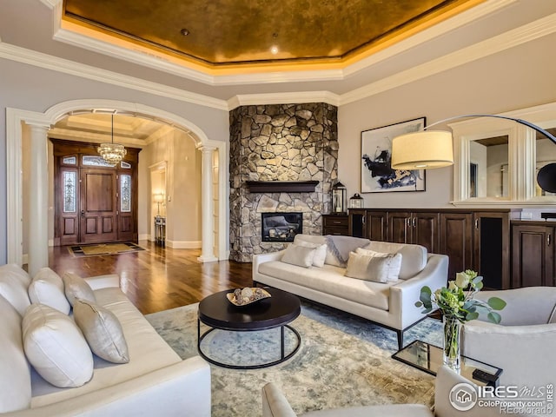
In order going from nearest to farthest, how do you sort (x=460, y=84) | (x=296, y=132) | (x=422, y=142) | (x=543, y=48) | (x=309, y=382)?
(x=309, y=382) → (x=422, y=142) → (x=543, y=48) → (x=460, y=84) → (x=296, y=132)

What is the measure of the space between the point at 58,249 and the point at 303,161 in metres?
7.00

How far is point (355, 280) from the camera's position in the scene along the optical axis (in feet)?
10.2

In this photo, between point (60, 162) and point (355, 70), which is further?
point (60, 162)

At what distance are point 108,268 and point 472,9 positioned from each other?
23.0ft

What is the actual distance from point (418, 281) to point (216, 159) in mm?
5158

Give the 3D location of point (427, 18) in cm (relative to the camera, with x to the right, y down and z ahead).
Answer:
(205, -260, 408)

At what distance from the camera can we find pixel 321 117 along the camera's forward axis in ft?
20.0

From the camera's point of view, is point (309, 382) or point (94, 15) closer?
point (309, 382)

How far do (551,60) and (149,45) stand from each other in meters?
5.57

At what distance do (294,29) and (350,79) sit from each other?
4.84ft

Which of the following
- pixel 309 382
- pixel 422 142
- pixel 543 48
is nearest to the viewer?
pixel 309 382

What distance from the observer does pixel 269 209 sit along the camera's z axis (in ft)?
20.8

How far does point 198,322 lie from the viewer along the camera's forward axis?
2598 millimetres

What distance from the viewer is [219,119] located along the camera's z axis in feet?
21.6

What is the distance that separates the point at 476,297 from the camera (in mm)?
2207

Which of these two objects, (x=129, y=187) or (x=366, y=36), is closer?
(x=366, y=36)

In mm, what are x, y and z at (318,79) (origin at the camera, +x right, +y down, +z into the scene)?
(733, -2340, 5398)

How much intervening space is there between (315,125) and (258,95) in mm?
1325

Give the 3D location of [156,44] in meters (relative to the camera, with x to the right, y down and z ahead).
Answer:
(-1.95, -2.63, 4.79)

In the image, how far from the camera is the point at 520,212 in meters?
3.76

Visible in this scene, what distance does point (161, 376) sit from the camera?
1238 millimetres

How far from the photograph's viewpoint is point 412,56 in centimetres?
452
